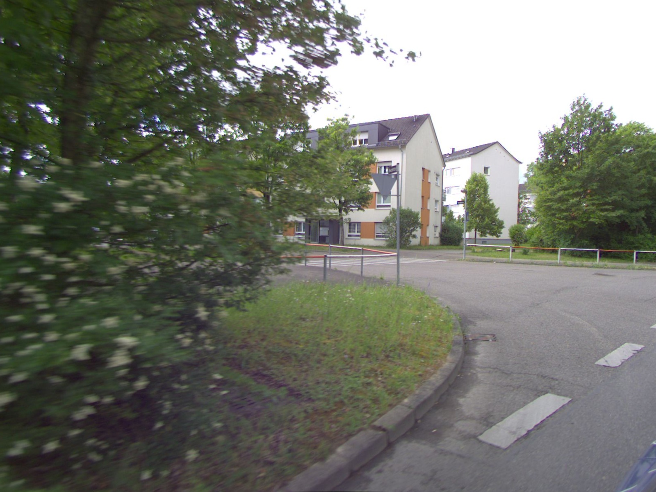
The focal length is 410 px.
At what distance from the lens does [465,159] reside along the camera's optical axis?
6038 centimetres

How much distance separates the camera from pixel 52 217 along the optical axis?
188 centimetres

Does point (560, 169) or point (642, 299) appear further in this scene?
point (560, 169)

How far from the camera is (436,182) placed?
43094 mm

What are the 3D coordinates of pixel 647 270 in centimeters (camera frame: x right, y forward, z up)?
(1541, 1920, -115)

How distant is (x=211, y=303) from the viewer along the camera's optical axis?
7.07 metres

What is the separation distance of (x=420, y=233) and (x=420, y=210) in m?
2.08

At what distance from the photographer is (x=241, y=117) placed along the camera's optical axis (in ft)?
8.76

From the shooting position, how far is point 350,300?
7289 mm

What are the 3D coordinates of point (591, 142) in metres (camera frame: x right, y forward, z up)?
(17.65, 26.69, 6.65)

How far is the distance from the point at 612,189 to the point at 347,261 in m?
19.1

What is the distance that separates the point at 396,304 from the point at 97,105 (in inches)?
237

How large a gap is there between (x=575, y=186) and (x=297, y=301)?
29.3m

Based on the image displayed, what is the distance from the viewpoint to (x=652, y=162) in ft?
92.3

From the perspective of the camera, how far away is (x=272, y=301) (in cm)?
649

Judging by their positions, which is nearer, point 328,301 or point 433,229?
point 328,301

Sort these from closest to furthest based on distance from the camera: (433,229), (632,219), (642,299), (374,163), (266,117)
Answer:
(266,117)
(642,299)
(632,219)
(374,163)
(433,229)

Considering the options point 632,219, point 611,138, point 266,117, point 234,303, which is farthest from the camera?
point 632,219

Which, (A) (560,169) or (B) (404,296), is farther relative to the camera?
(A) (560,169)

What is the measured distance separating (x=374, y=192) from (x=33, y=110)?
36.5 meters

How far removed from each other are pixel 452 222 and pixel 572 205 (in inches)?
1109

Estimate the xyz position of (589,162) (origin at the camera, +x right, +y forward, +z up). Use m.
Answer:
(16.81, 25.60, 5.18)

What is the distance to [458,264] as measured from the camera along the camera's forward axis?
67.6 ft
